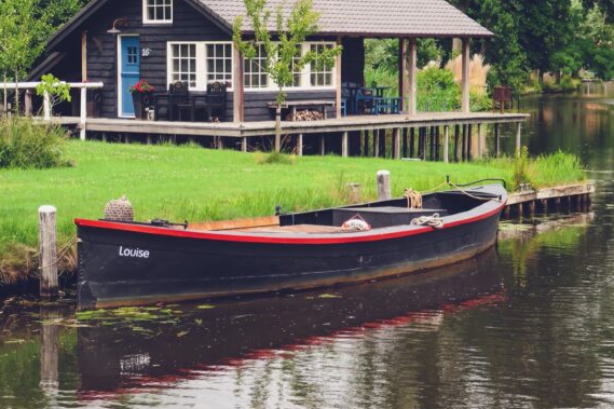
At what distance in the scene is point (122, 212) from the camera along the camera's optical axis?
2169cm

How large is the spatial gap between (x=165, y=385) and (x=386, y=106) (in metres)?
30.8

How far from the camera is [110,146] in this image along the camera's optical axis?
37.9 m

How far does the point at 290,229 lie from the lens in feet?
81.3

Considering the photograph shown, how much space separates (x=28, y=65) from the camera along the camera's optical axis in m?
39.9

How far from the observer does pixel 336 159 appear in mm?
37224

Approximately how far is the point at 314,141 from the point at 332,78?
2267 millimetres

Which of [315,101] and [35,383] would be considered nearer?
[35,383]

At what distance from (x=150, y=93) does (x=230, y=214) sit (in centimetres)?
1684

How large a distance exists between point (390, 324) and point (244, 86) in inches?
788

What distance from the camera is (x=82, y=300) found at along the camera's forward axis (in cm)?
2177

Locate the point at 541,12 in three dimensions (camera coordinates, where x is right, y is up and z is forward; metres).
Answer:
(12.53, 10.28, 72.65)

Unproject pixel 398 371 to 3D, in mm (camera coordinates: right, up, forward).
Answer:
(1244, -2267, 18540)

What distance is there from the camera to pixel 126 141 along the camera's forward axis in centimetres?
4108

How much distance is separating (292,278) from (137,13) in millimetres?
20749

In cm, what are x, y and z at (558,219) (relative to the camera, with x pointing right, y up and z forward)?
(633, -38, 3428)

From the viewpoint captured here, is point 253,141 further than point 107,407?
Yes

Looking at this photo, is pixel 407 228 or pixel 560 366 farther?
pixel 407 228

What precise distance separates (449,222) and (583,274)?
2756 mm

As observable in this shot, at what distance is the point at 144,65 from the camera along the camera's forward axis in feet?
139

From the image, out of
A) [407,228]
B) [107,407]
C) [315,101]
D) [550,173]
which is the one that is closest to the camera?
[107,407]

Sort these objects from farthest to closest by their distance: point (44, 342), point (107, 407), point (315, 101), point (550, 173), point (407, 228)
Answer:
point (315, 101), point (550, 173), point (407, 228), point (44, 342), point (107, 407)

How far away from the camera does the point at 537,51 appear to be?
74189 mm
